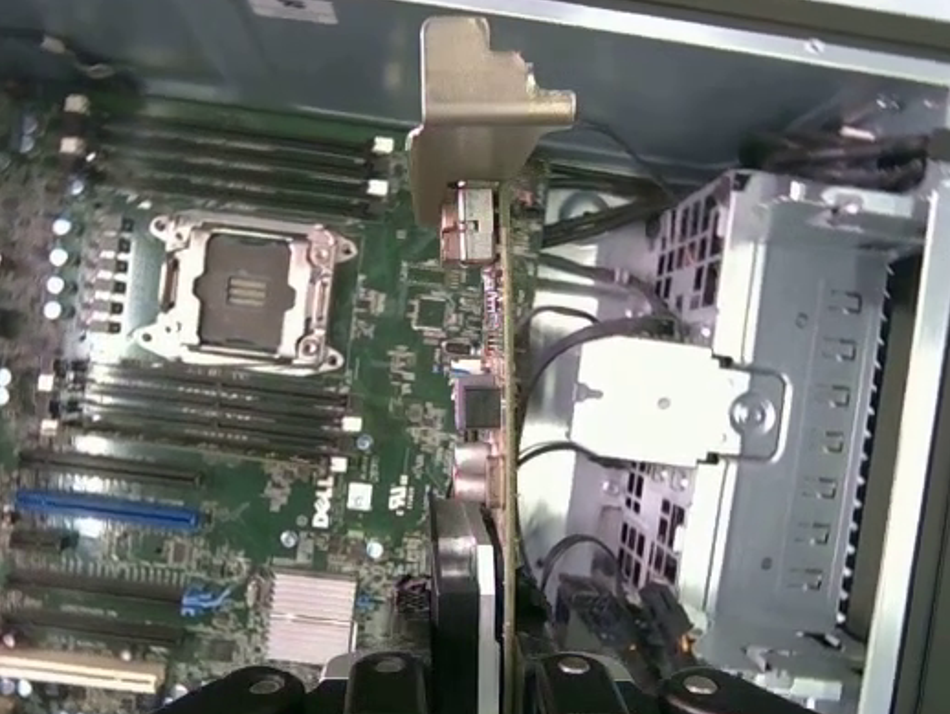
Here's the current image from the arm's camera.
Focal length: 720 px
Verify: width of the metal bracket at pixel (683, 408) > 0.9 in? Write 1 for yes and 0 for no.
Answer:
1
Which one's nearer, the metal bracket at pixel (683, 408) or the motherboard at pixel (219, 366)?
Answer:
The metal bracket
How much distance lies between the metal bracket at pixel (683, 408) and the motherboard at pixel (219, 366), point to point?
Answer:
8.6 in
